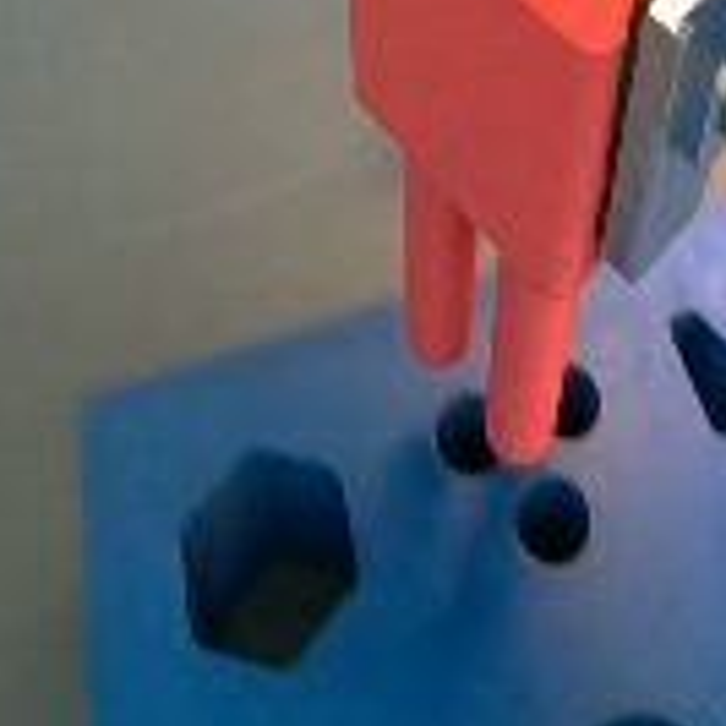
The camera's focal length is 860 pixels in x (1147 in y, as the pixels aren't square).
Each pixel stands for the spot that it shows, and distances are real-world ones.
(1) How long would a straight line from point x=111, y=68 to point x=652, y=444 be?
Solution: 25.0 cm
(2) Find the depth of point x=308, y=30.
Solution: 36.4 cm
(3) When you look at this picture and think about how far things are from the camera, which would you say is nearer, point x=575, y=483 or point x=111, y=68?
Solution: point x=575, y=483
